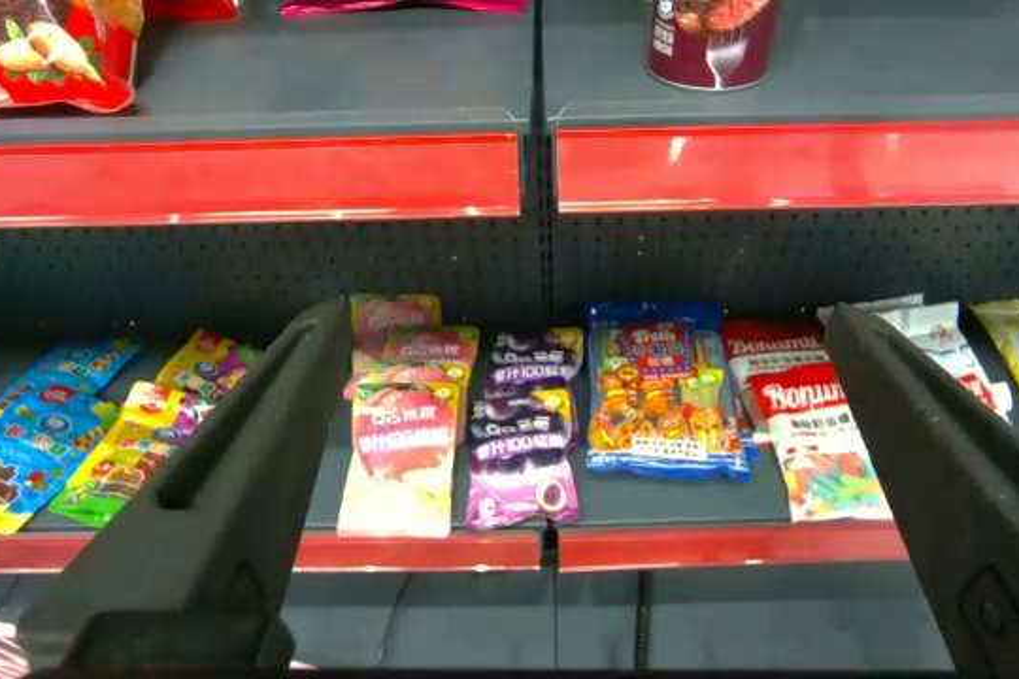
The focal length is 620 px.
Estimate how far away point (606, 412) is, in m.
0.647
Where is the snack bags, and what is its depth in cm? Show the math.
Pixel: (653, 385)
Edges: (589, 391), (733, 391)
Size in pixels = 733 - 589 = 144 px
Physical size ~ 15.6 cm
Distance from the camera = focal length * physical size / size in pixels = 620 * 15.6 / 144 = 67.2 cm
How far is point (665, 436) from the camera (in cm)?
62.4
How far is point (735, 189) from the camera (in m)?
0.305
